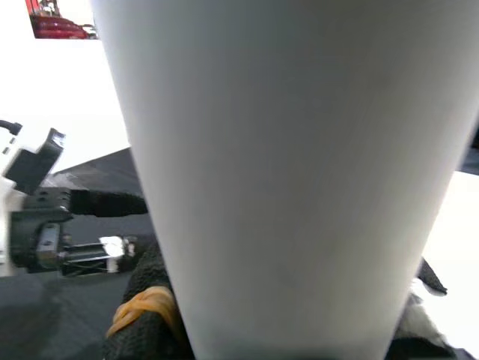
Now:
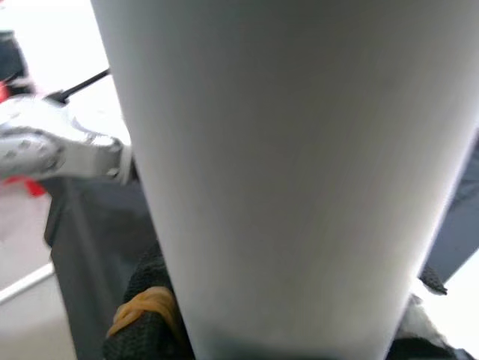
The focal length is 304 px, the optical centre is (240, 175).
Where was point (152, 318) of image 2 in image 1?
on the gripper
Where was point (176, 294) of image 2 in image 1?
on the gripper
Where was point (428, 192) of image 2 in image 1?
on the gripper
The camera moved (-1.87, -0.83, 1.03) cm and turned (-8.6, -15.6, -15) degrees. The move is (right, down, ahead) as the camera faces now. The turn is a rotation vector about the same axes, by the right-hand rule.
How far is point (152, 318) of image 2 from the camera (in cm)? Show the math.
In image 1: it moves with the camera, so can't triangulate
Estimated depth ≈ 6.1 cm
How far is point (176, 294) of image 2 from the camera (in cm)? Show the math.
In image 1: it moves with the camera, so can't triangulate
Estimated depth ≈ 6.3 cm
